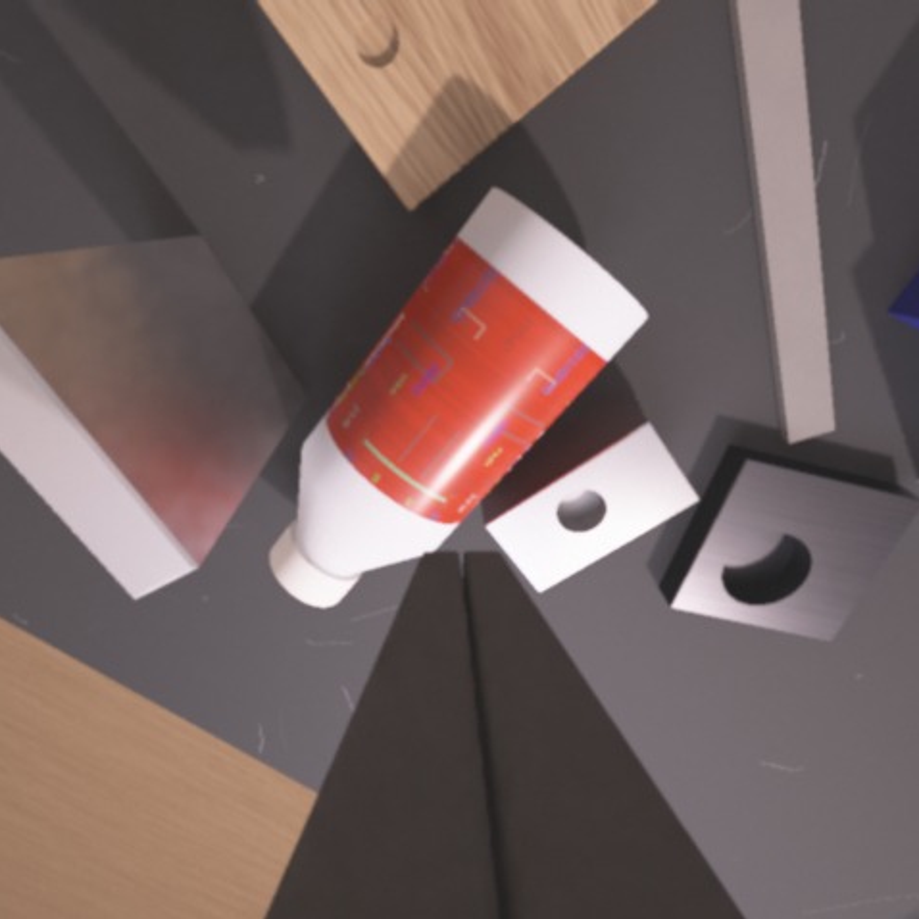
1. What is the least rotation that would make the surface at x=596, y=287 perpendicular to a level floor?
Approximately 81°.
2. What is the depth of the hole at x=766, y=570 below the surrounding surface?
Approximately 0.012 m.
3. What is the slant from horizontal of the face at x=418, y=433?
Approximately 14°.
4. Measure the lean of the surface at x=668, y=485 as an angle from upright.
Approximately 90°.
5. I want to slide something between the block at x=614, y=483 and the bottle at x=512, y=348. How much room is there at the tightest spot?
Approximately 0.008 m.
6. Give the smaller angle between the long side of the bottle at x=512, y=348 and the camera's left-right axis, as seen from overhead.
Approximately 51°.
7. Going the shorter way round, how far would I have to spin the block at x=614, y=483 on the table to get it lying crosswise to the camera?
Approximately 36°.
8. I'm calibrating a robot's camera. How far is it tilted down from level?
Approximately 66°.
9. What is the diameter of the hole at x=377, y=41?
Approximately 0.012 m.
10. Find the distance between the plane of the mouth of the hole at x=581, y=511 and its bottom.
Approximately 0.009 m.
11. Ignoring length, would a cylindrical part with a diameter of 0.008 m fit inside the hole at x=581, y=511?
Yes.
